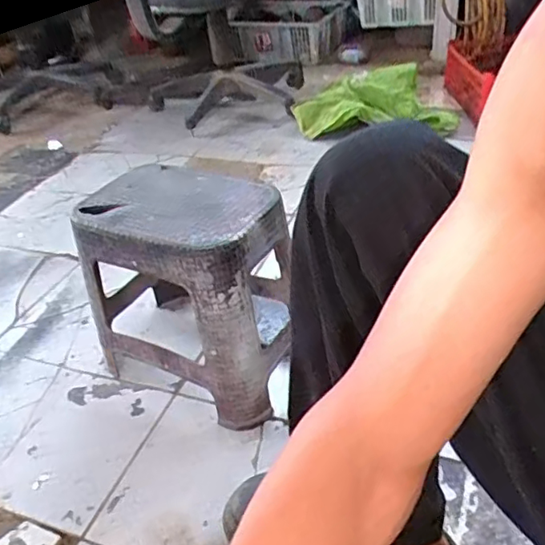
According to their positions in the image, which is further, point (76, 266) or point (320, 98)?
point (320, 98)

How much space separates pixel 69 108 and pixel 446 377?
1945 millimetres

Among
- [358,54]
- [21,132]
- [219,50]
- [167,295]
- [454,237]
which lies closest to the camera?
[454,237]

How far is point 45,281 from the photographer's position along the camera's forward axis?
1.194 metres

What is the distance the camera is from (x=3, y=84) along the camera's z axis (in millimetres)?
2017

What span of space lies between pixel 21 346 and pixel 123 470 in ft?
1.184

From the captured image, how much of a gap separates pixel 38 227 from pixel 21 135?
0.562 meters

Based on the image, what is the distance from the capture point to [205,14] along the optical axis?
70.97 inches

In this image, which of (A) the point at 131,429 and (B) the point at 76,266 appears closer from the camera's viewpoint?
(A) the point at 131,429

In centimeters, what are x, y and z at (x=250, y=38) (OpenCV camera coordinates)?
(-8.7, -93.0, 227.0)

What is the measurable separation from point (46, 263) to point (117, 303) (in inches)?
14.84

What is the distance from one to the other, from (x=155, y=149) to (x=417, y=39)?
1052 mm

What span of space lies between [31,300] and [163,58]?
111.7 cm

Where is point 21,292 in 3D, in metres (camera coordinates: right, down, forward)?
(-0.512, 0.042, 1.166)

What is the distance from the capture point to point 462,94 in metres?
1.761

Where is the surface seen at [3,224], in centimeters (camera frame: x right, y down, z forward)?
(-66.3, -11.8, 141.1)

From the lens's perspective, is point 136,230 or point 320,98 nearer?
point 136,230

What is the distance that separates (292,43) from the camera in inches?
85.20

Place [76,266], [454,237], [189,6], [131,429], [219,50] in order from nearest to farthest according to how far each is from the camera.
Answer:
[454,237] → [131,429] → [76,266] → [189,6] → [219,50]

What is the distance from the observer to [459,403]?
0.288 meters

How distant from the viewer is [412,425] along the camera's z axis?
291 millimetres

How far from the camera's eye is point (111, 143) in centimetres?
174.4

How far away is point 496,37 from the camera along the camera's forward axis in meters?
1.915
